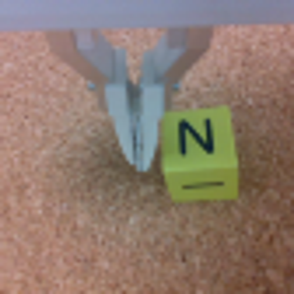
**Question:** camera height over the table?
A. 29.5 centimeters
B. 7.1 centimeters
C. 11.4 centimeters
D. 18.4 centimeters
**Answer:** D.

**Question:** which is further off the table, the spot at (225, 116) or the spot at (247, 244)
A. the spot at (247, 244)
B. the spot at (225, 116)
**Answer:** B.

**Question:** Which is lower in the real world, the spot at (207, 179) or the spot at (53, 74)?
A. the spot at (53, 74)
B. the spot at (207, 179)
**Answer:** A.

